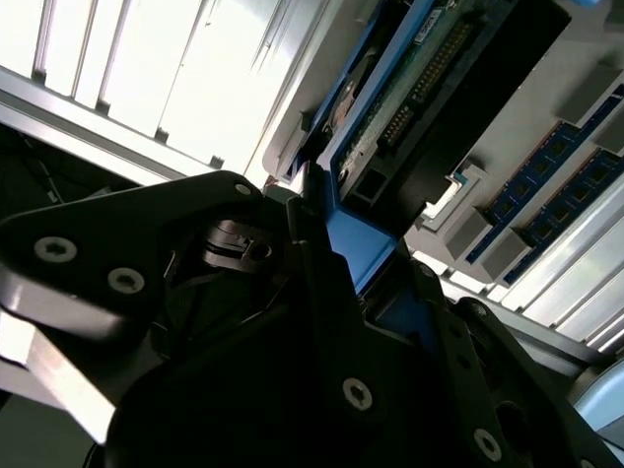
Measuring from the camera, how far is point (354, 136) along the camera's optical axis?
0.15 meters

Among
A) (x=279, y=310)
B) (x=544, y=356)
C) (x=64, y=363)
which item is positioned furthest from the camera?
(x=544, y=356)

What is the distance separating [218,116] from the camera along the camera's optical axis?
0.26 m

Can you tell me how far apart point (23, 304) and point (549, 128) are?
28.9 cm

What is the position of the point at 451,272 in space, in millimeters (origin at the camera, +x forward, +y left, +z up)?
(318, -114, -31)

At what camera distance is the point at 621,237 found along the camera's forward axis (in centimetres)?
30.1

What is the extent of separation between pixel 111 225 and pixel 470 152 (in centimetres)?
24.0

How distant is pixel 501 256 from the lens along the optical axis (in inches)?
11.29

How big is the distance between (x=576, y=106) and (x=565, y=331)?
0.21 m

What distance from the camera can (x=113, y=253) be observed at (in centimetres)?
7.1

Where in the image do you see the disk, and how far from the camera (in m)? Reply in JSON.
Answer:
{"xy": [411, 86], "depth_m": 0.114}

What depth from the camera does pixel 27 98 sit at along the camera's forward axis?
0.810 ft

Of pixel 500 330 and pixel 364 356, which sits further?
pixel 500 330

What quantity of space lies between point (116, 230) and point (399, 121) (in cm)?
8.1

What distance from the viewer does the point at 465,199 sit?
266 mm

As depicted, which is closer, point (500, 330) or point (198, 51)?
point (500, 330)

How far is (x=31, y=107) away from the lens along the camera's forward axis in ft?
0.83

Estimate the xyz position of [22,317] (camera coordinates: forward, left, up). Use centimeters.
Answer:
(6.2, 4.7, -1.4)
